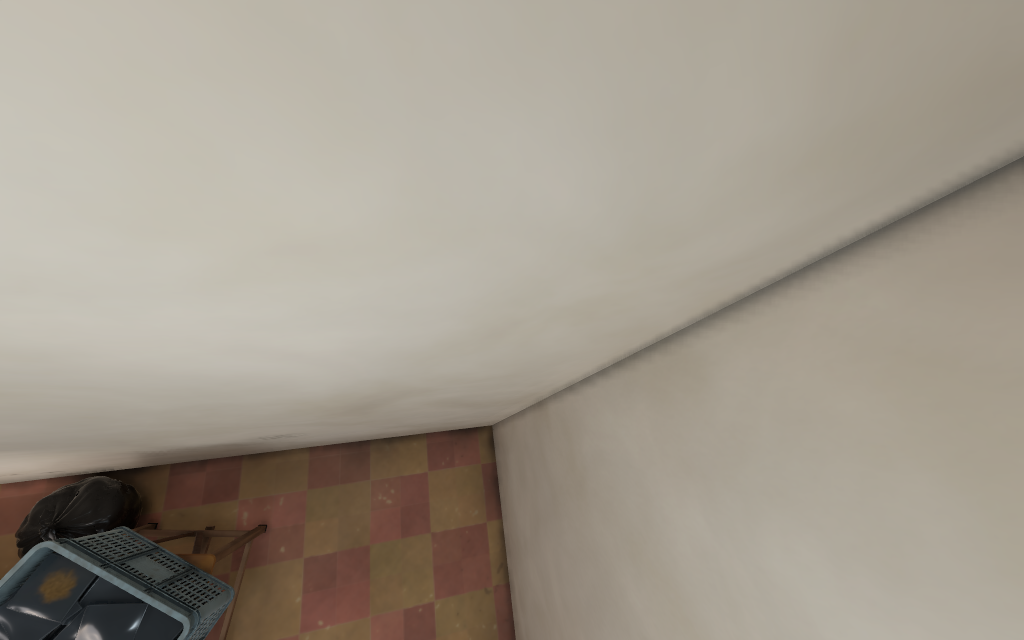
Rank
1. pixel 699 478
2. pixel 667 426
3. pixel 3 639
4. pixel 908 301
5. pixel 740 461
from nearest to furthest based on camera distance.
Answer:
pixel 908 301, pixel 740 461, pixel 699 478, pixel 667 426, pixel 3 639

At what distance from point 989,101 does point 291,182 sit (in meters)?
0.456

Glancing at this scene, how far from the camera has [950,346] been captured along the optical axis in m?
0.346

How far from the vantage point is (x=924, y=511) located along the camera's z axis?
0.368m

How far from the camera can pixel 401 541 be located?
77.70 inches

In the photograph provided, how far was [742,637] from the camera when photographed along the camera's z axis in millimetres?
580

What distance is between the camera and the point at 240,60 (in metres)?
0.156

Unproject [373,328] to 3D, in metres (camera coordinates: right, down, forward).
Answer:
(-0.181, 0.011, 0.469)

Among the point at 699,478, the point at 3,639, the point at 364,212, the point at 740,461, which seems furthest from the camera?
the point at 3,639

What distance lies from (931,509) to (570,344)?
46.8cm

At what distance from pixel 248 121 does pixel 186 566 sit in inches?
71.20

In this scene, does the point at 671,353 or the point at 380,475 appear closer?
the point at 671,353

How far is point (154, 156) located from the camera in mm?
193

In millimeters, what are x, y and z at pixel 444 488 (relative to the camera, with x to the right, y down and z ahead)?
(-398, 994, 2121)

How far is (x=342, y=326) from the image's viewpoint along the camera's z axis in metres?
0.449

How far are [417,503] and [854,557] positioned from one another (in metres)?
2.037

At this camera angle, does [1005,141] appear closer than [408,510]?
Yes

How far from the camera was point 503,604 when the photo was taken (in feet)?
6.511

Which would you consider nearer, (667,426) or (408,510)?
(667,426)

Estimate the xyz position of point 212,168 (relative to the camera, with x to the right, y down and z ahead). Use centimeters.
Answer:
(-17.1, -8.7, 20.5)

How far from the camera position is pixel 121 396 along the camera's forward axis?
606mm

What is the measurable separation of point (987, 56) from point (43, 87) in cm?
47.8

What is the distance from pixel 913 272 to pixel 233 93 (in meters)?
0.582
